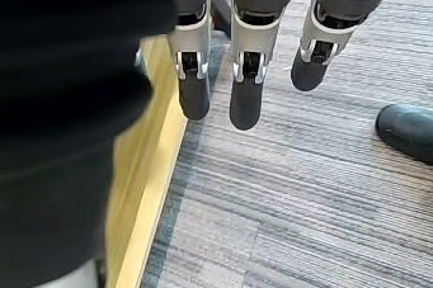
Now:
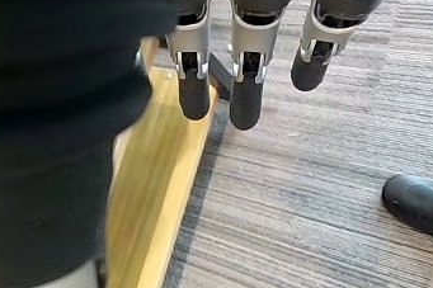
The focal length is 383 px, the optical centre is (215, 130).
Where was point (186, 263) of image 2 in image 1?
[183, 197]
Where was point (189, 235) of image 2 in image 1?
[186, 170]
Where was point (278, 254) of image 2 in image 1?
[273, 185]
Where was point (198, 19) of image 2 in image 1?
on the gripper
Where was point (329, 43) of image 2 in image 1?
on the gripper
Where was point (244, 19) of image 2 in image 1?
on the gripper
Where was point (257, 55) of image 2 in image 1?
on the gripper
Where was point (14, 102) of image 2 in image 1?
on the gripper
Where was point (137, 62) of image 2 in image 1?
on the gripper
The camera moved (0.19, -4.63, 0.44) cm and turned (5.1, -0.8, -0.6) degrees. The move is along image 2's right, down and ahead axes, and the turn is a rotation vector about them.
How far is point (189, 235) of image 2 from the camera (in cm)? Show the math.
Match in image 1: (186, 170)
Lens distortion: small
Corrected for the turn = (186, 170) rotated by (-5.1, 0.8, 0.6) degrees = (190, 205)
Parallax in y = 205 - 235 = -30 px
Pixels from centre = 205 - 130 = 75 px
Depth = (focal length * move down - pixels from centre * move ahead) / parallax = (383 * (-4.63) - 75 * 0.44) / (-30) = (-1773.29 - 33) / (-30) = -1806.29 / (-30) = 60.2 cm
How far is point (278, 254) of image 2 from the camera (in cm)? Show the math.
Match in image 1: (273, 185)
Lens distortion: small
Corrected for the turn = (273, 185) rotated by (-5.1, 0.8, 0.6) degrees = (279, 221)
Parallax in y = 221 - 254 = -33 px
Pixels from centre = 221 - 130 = 91 px
Depth = (focal length * move down - pixels from centre * move ahead) / parallax = (383 * (-4.63) - 91 * 0.44) / (-33) = (-1773.29 - 40.04) / (-33) = -1813.33 / (-33) = 54.9 cm
